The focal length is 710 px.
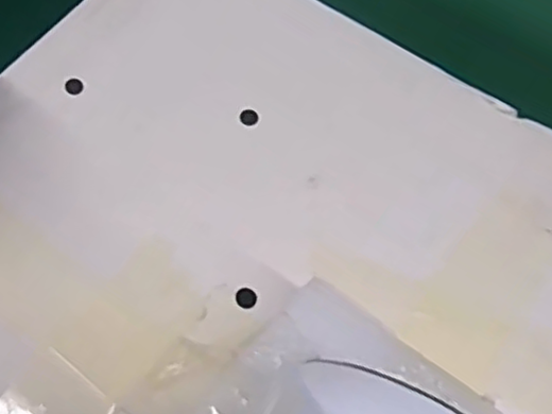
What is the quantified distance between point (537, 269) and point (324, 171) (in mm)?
117

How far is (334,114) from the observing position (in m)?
0.401

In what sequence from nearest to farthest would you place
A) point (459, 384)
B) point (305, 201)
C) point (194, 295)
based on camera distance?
1. point (459, 384)
2. point (194, 295)
3. point (305, 201)

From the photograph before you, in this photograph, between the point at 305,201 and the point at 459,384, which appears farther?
the point at 305,201

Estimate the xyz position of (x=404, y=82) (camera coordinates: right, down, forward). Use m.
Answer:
(0.069, -0.070, 0.405)

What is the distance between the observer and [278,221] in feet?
1.216

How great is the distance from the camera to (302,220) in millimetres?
372

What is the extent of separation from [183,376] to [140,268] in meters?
0.061

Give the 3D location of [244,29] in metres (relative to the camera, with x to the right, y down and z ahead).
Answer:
(-0.020, -0.105, 0.417)

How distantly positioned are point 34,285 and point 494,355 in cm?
22.5

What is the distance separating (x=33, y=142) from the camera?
0.376 m

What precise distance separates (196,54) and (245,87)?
0.037 meters

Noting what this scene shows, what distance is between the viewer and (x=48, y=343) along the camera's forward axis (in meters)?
0.325

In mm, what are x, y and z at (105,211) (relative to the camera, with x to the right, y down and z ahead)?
(-91, 2, 364)

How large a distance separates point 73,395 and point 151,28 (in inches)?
8.75

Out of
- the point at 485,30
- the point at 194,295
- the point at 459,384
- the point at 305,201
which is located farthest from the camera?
the point at 485,30

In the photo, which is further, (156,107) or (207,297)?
(156,107)

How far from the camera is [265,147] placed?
393 mm

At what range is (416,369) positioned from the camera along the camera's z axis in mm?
306

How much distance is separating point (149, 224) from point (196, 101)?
0.083 m

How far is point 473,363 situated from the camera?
350mm

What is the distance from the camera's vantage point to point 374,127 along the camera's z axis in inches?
15.68
